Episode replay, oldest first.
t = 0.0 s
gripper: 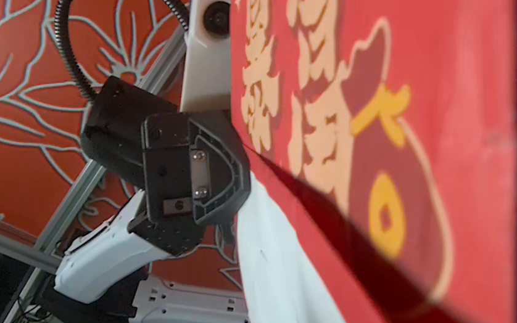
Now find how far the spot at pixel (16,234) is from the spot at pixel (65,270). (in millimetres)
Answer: 335 mm
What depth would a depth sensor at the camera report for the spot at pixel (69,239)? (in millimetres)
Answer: 823 mm
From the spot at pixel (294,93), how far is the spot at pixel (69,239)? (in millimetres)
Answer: 807 mm
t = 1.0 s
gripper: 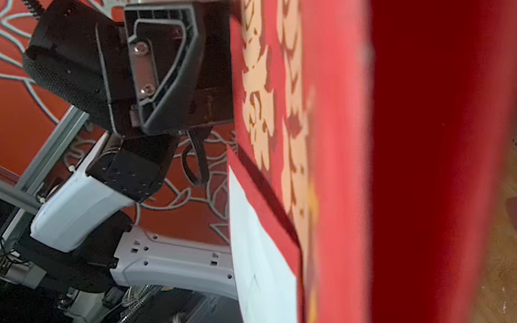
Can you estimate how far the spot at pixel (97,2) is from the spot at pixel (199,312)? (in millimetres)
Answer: 620 mm
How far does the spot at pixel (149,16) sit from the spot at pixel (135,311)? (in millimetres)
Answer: 896 mm
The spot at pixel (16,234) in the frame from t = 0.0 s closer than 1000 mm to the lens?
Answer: Yes
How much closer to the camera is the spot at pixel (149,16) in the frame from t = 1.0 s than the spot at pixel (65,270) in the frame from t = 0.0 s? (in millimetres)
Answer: 290 mm
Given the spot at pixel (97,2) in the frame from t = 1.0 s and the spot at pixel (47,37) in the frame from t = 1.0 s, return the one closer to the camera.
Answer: The spot at pixel (47,37) in the frame from t = 1.0 s
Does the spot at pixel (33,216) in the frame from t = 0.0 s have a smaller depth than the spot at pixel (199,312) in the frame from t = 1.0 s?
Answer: Yes
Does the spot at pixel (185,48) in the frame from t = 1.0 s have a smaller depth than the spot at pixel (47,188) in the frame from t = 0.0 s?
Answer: Yes
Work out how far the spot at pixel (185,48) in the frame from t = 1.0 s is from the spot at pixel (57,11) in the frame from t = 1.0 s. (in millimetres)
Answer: 142 mm
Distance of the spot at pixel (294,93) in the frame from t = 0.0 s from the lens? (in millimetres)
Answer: 115 mm
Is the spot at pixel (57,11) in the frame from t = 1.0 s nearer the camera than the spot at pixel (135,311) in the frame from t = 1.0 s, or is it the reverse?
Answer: The spot at pixel (57,11) in the frame from t = 1.0 s
